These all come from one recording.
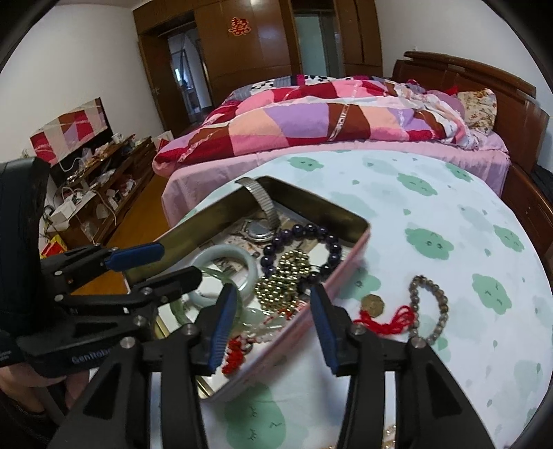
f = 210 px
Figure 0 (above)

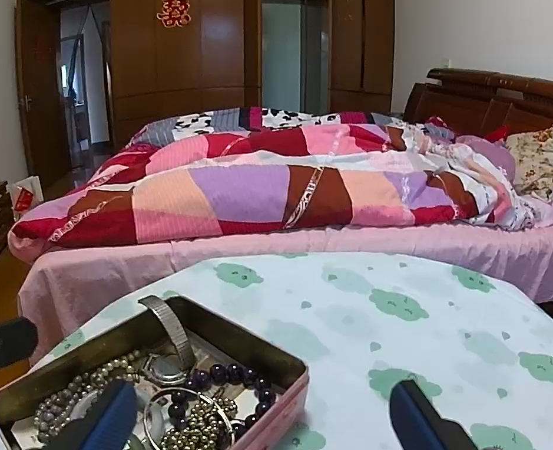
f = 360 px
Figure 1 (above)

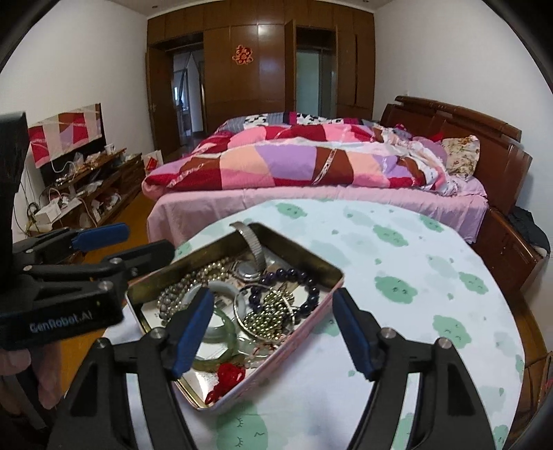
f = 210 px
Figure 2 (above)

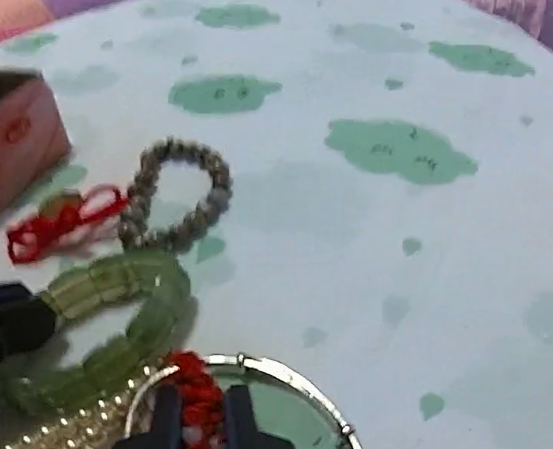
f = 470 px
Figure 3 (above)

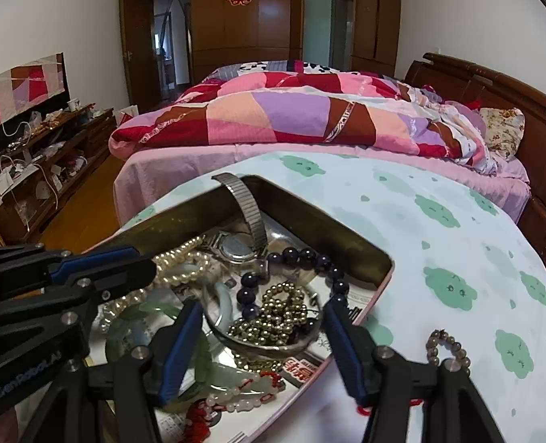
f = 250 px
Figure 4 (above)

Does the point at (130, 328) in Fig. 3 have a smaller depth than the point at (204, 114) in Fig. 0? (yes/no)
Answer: Yes.
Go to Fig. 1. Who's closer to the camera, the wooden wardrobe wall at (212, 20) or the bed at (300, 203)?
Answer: The bed.
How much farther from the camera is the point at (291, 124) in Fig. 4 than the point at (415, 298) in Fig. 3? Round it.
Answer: 58 cm.
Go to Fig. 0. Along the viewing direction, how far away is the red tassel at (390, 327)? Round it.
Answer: 14 cm.
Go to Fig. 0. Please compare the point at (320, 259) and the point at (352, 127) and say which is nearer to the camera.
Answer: The point at (320, 259).
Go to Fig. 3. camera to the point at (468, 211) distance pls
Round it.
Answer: 18 cm.
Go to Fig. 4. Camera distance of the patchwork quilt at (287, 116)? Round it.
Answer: 73 cm.
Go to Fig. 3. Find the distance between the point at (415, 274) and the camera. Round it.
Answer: 16 cm.
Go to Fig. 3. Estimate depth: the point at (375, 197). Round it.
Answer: 19 cm.
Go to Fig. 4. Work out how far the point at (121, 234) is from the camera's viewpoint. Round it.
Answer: 15 cm.
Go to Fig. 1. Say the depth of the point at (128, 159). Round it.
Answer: 135 cm.
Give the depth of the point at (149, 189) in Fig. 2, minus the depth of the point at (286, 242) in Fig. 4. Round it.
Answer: 61 cm.
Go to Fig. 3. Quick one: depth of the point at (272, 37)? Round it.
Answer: 31 cm.
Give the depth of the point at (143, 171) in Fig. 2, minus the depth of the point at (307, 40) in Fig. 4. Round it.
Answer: -96 cm.
